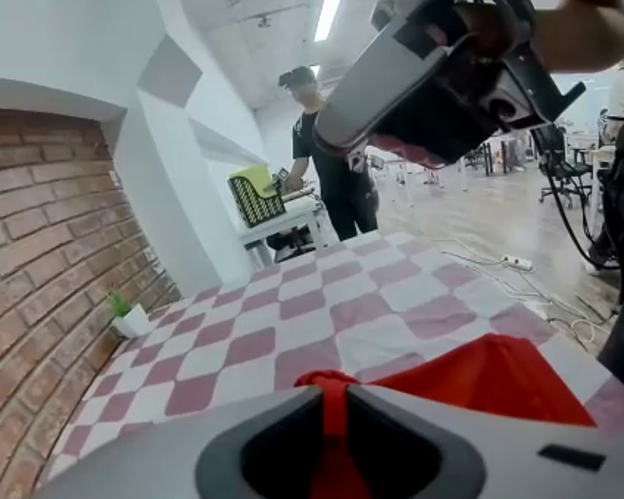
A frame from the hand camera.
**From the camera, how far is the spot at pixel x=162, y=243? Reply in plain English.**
Depth: 0.779 m.

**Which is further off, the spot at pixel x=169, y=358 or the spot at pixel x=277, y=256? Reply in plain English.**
the spot at pixel x=277, y=256

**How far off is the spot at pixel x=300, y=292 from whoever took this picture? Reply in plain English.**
Depth: 0.420 m.

